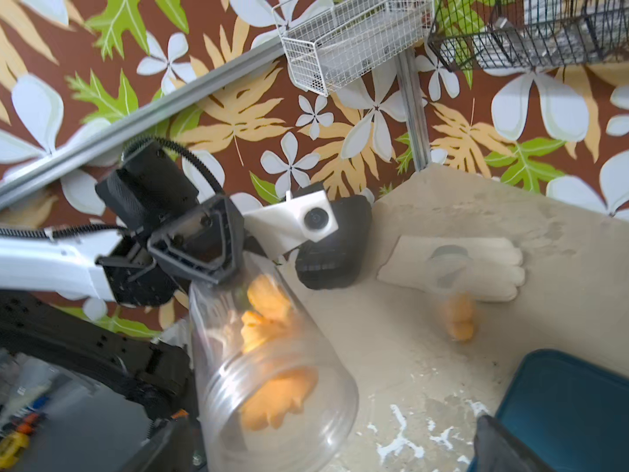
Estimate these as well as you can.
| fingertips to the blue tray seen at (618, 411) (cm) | 40 |
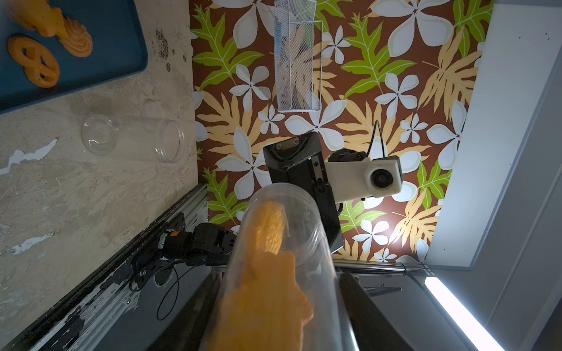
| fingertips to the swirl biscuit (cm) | 37 |
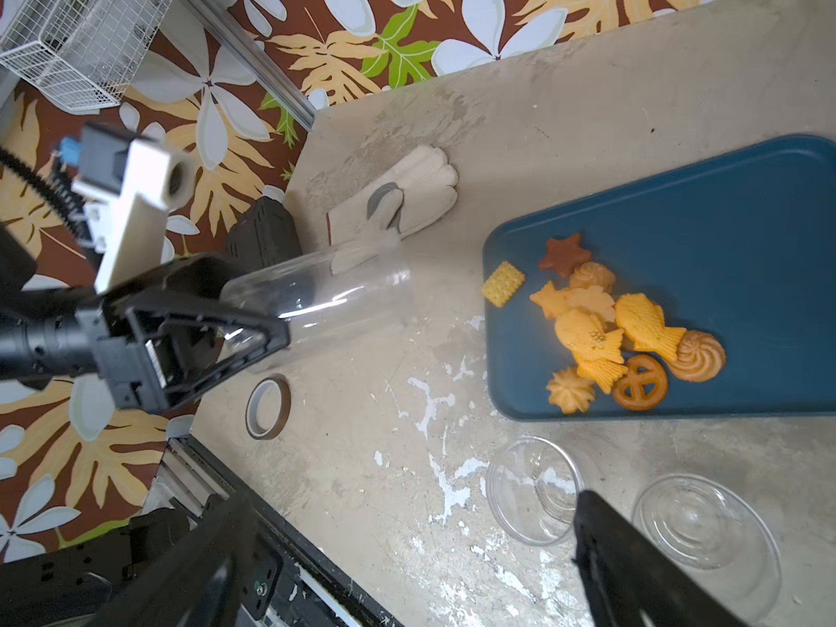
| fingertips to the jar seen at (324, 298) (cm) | 14 |
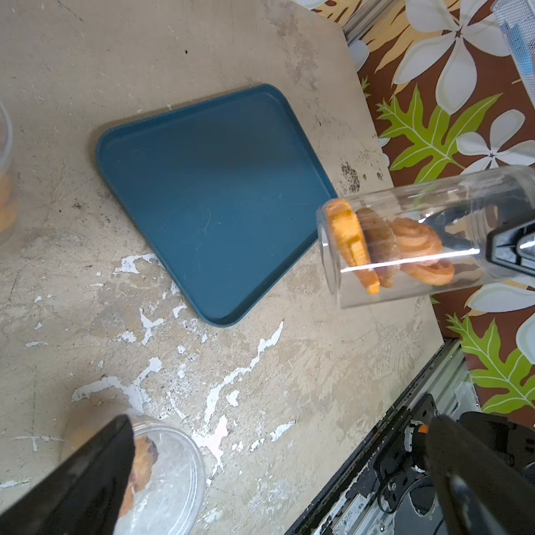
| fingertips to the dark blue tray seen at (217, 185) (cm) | 31 |
